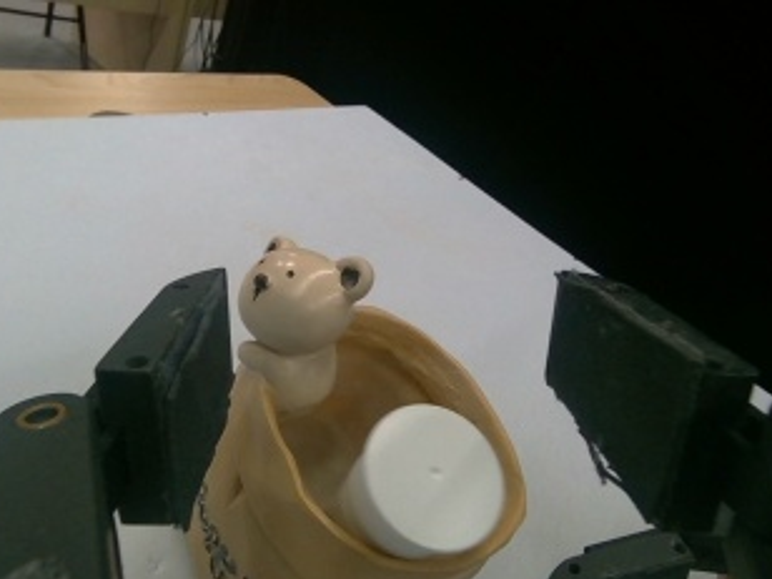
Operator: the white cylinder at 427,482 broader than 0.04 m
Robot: No
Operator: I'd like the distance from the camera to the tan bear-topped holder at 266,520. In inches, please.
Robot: 4.6
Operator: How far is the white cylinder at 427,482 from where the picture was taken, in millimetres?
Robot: 98
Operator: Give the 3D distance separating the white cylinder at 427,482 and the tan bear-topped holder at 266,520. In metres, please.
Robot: 0.039
